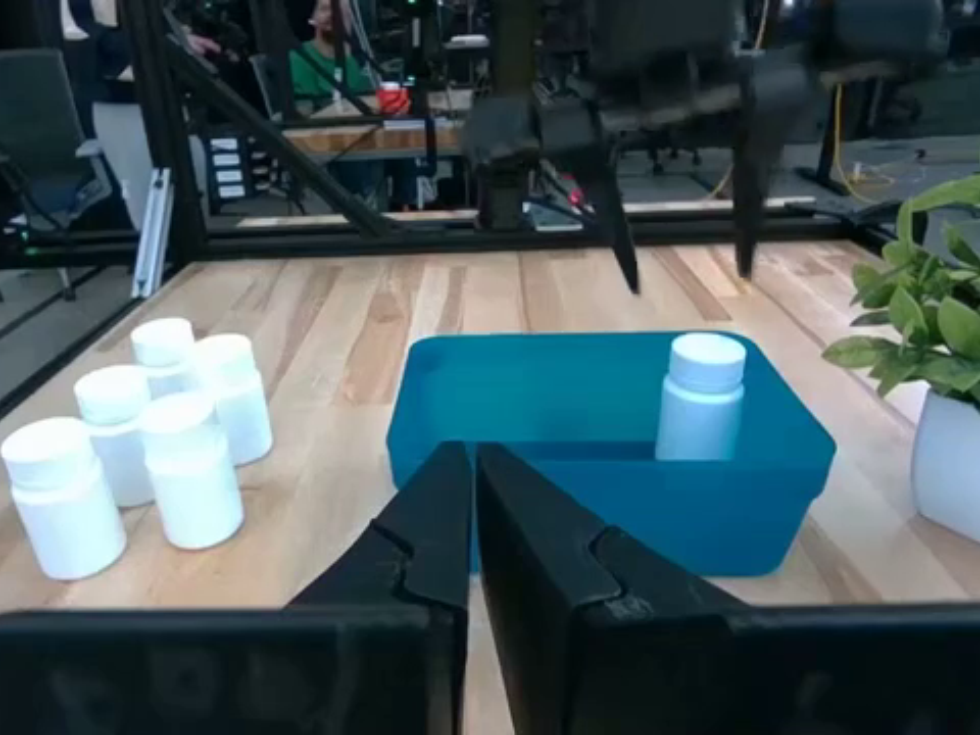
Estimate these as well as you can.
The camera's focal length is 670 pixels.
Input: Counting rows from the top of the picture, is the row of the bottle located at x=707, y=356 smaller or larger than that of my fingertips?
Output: Smaller.
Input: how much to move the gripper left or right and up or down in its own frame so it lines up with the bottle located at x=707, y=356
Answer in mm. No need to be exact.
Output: 136mm right, 60mm down.
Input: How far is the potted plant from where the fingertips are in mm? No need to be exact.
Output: 245mm.
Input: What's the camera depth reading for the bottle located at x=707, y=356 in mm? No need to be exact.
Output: 341mm.
